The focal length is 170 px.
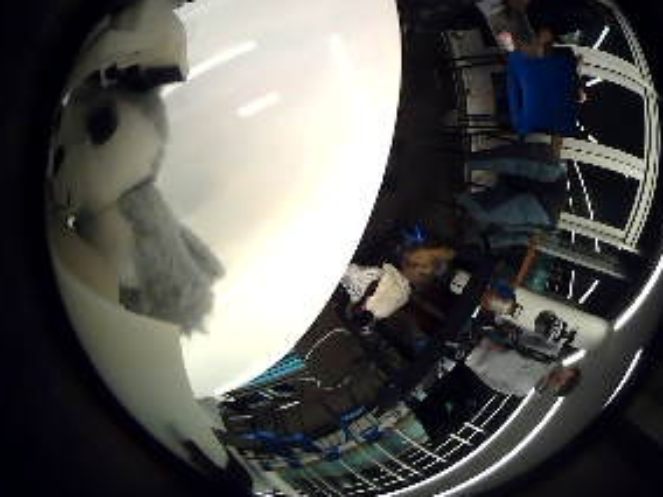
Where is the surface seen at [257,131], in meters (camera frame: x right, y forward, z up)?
(-0.066, 0.119, 0.090)

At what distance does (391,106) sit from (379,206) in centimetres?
103.1

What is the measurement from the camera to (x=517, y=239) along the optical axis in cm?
76.0

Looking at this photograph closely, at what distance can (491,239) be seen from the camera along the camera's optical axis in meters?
0.898

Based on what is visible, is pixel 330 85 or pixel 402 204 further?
pixel 402 204

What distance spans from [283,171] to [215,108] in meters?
0.080

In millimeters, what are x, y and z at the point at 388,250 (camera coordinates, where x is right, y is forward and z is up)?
(382, 1156, -27)

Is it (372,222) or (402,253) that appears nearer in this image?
(402,253)

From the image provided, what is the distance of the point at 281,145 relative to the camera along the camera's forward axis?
0.133 m

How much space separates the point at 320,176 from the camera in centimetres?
16.1

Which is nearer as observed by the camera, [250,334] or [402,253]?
[250,334]

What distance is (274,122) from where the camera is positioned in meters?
0.120

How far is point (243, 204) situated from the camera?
14.5cm

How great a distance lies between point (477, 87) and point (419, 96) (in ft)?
3.475

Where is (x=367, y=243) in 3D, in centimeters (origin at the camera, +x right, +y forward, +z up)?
(25.3, 123.2, 2.7)

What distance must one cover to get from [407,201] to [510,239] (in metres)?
0.826

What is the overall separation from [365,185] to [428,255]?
87.9 centimetres

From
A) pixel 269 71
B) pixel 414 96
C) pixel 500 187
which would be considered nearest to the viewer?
pixel 269 71

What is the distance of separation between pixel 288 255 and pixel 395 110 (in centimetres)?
21.0

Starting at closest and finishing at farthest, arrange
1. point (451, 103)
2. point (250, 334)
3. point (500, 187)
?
point (250, 334) → point (500, 187) → point (451, 103)

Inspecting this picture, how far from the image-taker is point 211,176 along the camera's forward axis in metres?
0.121

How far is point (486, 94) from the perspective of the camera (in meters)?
0.883

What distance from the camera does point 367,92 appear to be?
0.434 ft
